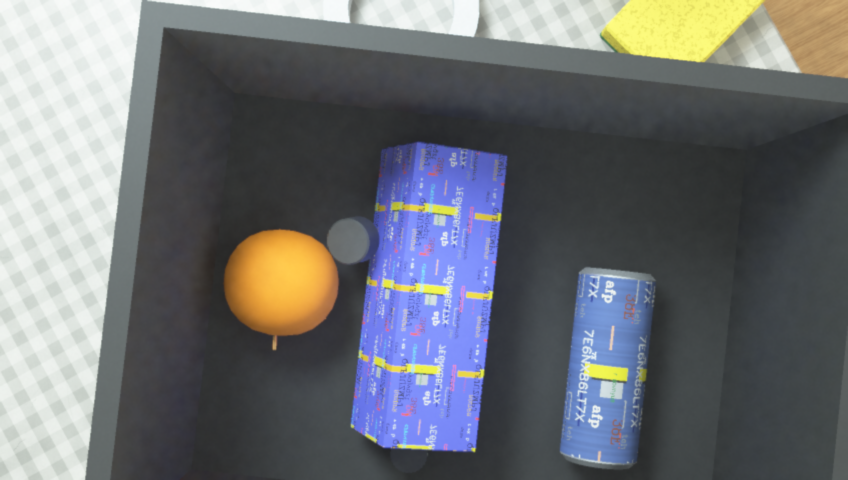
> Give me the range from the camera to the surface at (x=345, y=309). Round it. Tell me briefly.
Around 0.78 meters.
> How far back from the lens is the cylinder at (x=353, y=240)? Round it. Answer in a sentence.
It's about 0.73 meters away.
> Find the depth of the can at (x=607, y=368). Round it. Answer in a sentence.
It's about 0.73 meters away.
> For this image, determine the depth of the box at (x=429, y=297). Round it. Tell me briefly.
Close to 0.70 meters.
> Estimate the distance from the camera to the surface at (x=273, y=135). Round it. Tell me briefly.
Approximately 0.79 meters.
